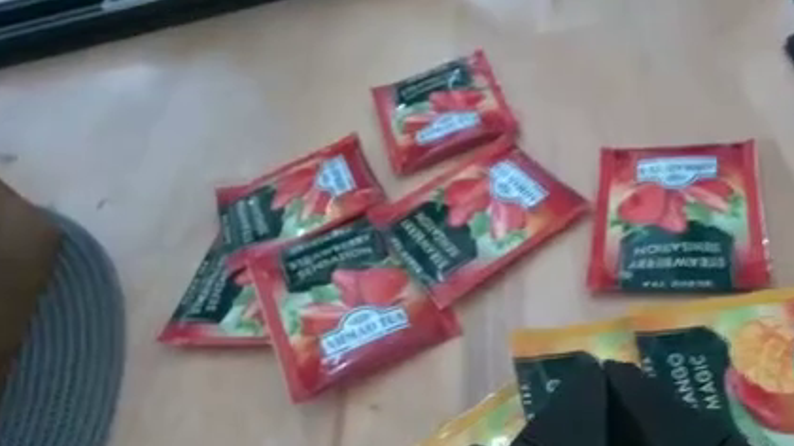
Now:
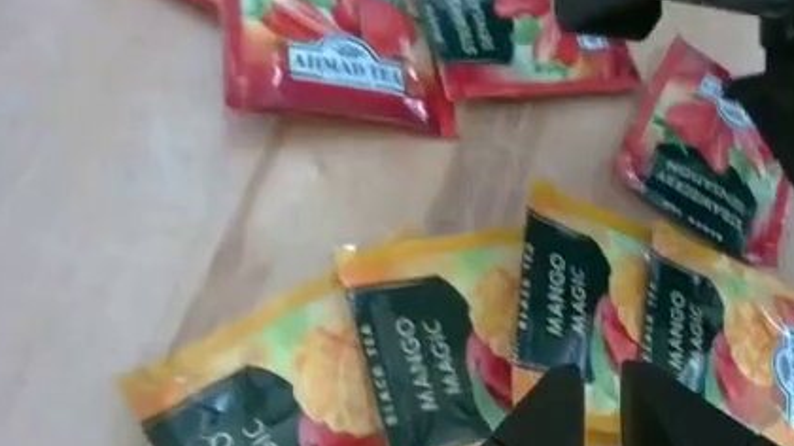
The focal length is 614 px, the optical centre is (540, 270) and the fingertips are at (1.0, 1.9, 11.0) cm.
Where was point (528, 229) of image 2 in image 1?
[518, 374]
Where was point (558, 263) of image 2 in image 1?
[555, 386]
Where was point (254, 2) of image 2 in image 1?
[291, 324]
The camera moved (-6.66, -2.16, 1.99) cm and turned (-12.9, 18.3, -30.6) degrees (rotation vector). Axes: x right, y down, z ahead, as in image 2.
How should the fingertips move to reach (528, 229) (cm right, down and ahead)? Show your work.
In image 1: (518, 374)
Lens distortion: small
Without the rotation = (518, 374) rotated by (12.9, -18.3, 30.6) degrees = (305, 161)
Disparity in x = 305 - 528 = -223 px
Pixels from centre = 305 - 540 = -235 px
Depth = (focal length · move right - pixels from centre · move ahead) / disparity = (614 · (-6.66) - (-235) · 1.99) / (-223) = (-4089.24 - (-467.65)) / (-223) = -3621.59 / (-223) = 16.2 cm
Right of the camera = (x - centre x) · depth / focal length = (528 - 540) · 16.2 / 614 = -0.3 cm
Down from the camera = (y - centre y) · depth / focal length = (229 - 270) · 16.2 / 614 = -1.1 cm
Offset = (right, down, depth) - fingertips = (-0.3, -1.1, 16.2) - (1.0, 1.9, 11.0) = (-1.3, -3.0, 5.2) cm
Between the fingers? no
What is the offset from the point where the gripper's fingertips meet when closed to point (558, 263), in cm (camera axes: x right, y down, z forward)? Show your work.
In image 1: (555, 386)
Lens distortion: small
Without the rotation = (555, 386) rotated by (12.9, -18.3, 30.6) degrees = (336, 192)
Disparity in x = 336 - 558 = -222 px
Pixels from centre = 336 - 540 = -204 px
Depth = (focal length · move right - pixels from centre · move ahead) / disparity = (614 · (-6.66) - (-204) · 1.99) / (-222) = (-4089.24 - (-405.96)) / (-222) = -3683.28 / (-222) = 16.6 cm
Right of the camera = (x - centre x) · depth / focal length = (558 - 540) · 16.6 / 614 = 0.5 cm
Down from the camera = (y - centre y) · depth / focal length = (263 - 270) · 16.6 / 614 = -0.2 cm
Offset = (right, down, depth) - fingertips = (0.5, -0.2, 16.6) - (1.0, 1.9, 11.0) = (-0.5, -2.1, 5.6) cm
Between the fingers? no
